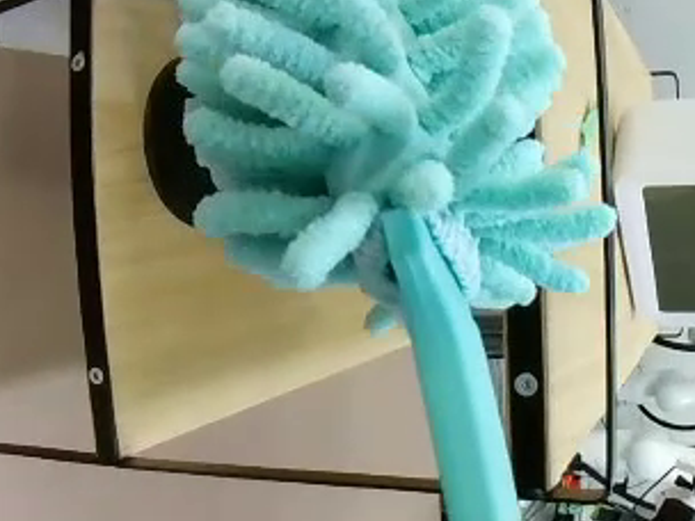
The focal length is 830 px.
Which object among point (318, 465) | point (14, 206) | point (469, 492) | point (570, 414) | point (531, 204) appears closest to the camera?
point (469, 492)

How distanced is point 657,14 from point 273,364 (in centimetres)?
341.7

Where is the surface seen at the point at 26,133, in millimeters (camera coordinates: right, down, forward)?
(-202, -83, 494)

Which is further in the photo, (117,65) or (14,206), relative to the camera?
(14,206)

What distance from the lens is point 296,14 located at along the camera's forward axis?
0.461 ft

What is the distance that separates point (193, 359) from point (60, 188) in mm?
205

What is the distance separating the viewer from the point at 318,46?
0.465 ft

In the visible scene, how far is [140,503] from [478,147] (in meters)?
0.505

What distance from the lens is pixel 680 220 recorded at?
399 mm

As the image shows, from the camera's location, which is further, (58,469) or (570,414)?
(58,469)

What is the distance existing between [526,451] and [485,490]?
134 mm

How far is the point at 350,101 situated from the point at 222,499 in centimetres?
58.8

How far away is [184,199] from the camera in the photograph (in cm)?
36.5

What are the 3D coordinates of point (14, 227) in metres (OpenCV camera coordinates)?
(-0.205, -0.024, 0.484)

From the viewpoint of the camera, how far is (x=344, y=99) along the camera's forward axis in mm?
137

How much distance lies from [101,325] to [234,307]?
0.310 ft

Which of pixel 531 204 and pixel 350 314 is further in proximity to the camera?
pixel 350 314

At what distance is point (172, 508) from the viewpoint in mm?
609

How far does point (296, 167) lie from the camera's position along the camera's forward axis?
0.150 meters

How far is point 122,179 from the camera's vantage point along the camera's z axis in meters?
0.342

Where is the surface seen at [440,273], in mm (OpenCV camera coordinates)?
(15, 2, 138)

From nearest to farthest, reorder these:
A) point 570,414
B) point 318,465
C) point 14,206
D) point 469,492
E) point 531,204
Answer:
1. point 469,492
2. point 531,204
3. point 570,414
4. point 14,206
5. point 318,465

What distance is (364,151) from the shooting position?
14.1 cm
